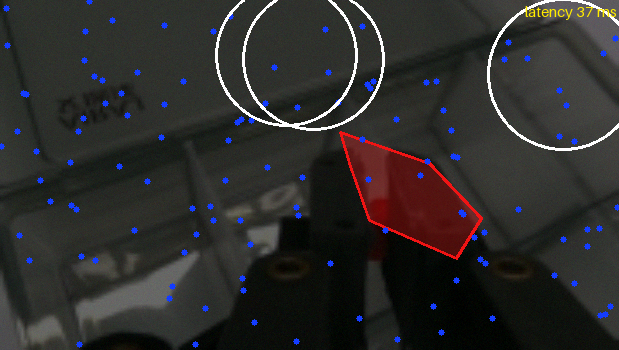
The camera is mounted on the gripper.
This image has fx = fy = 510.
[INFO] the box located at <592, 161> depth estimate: 18.1 cm
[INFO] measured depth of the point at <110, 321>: 15.0 cm
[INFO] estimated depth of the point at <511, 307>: 6.4 cm
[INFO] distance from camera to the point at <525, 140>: 15.4 cm
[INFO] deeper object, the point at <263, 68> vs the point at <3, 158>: the point at <263, 68>
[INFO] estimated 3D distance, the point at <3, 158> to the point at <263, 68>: 9.1 cm
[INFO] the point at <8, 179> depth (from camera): 15.3 cm
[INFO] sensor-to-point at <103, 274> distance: 15.6 cm
